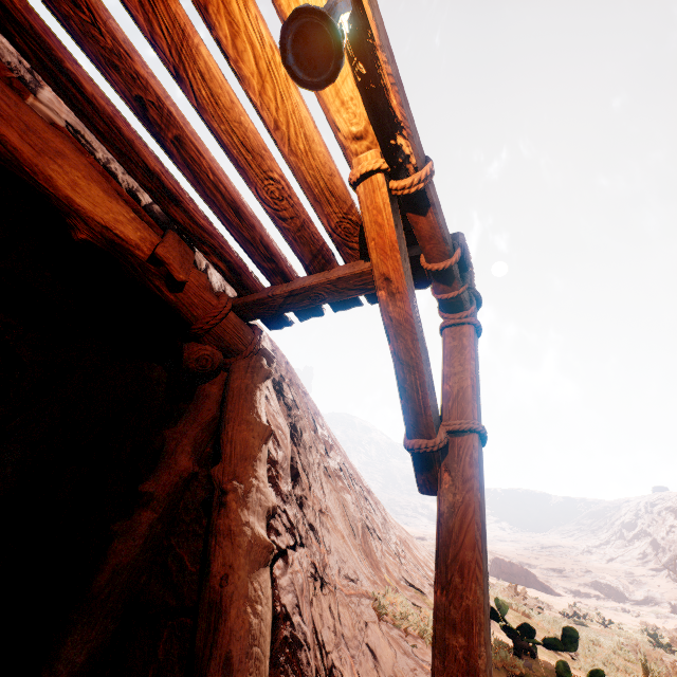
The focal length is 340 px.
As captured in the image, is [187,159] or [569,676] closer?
[187,159]

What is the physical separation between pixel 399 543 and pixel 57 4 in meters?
7.51

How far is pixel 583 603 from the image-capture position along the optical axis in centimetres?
3531

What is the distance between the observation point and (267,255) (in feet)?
10.3

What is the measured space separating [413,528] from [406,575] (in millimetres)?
78246

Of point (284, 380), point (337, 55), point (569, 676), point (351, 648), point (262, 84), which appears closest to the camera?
point (337, 55)

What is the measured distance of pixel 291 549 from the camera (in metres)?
2.83

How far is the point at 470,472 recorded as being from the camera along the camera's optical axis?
80.4 inches

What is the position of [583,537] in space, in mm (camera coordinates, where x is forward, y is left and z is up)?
(70312, -50867, -41418)

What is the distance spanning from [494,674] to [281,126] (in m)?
5.26

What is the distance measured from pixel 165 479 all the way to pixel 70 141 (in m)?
2.79

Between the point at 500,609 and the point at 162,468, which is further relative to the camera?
the point at 500,609

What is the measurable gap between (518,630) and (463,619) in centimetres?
331

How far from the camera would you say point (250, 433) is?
9.59ft

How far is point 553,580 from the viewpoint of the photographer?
46.5m

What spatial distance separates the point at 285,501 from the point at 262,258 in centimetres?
226

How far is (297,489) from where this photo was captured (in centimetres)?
411

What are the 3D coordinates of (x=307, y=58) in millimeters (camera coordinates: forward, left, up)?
(1250, 115, 1033)

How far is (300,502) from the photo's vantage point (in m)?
3.98

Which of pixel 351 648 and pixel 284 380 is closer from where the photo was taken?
pixel 351 648

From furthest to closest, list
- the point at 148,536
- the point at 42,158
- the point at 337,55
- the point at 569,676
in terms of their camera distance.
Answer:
1. the point at 569,676
2. the point at 148,536
3. the point at 42,158
4. the point at 337,55

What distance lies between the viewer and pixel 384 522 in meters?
6.21

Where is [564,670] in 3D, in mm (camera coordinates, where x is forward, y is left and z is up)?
(3469, -2314, -3398)
